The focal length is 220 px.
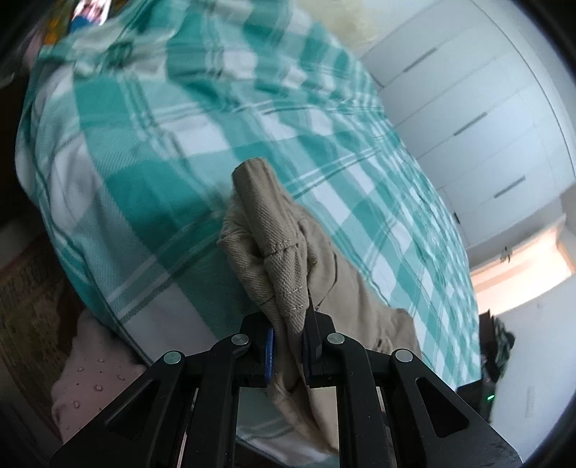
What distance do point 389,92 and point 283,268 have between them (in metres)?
2.41

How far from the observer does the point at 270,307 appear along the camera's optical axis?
9.9cm

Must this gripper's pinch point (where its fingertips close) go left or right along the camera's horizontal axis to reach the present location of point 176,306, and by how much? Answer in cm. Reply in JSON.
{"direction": "left", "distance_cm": 8.5}

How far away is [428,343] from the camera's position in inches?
16.22

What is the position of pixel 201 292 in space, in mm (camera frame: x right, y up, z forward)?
(-65, -42, 160)

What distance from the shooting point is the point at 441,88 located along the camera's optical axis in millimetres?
1357

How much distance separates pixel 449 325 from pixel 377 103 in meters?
1.25

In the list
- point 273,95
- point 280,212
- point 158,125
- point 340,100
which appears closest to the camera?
point 280,212

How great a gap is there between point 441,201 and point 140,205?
1.78m

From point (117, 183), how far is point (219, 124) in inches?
6.93

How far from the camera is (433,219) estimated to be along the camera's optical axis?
891 mm

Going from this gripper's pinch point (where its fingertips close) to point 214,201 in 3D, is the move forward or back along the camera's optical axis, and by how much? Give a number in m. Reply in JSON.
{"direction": "forward", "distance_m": 0.062}

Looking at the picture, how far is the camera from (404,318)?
1.087 feet

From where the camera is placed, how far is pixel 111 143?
5.63 inches

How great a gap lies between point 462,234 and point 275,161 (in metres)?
2.60

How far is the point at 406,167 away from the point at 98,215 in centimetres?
121.8

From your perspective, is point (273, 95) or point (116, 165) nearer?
point (116, 165)

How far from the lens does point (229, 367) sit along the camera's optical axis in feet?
0.21

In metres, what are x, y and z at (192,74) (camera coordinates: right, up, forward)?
(-0.150, 0.265, 0.263)

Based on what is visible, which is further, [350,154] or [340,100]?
[340,100]

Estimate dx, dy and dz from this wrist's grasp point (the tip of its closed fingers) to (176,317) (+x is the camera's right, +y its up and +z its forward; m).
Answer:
(-0.085, -0.028, 0.023)

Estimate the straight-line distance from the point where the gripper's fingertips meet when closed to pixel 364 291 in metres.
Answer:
0.21

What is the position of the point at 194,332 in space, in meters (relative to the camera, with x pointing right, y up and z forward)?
(-0.071, -0.074, 0.154)

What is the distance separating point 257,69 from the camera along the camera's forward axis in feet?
1.11

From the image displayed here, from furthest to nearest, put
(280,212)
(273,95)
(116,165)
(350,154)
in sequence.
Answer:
(350,154) → (273,95) → (116,165) → (280,212)

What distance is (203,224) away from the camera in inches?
6.80

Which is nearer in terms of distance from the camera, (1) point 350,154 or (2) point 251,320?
(2) point 251,320
